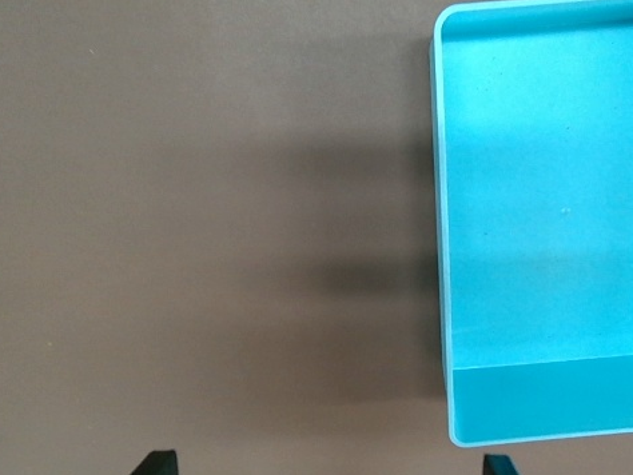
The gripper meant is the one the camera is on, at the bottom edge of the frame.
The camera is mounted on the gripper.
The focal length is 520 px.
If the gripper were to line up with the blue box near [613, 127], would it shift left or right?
The answer is right.
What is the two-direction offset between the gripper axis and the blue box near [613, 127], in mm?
It's 213 mm to the right and 153 mm up in the gripper's frame.
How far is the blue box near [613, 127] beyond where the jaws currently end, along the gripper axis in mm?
Approximately 273 mm.
